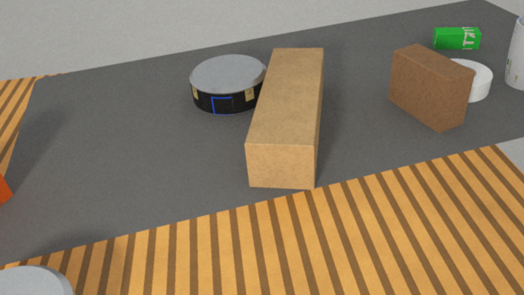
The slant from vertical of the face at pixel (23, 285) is 90 deg.
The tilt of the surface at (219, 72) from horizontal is 0 deg.
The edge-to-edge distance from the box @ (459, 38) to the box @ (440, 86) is 11.3cm.
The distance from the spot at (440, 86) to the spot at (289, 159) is 15.9cm.
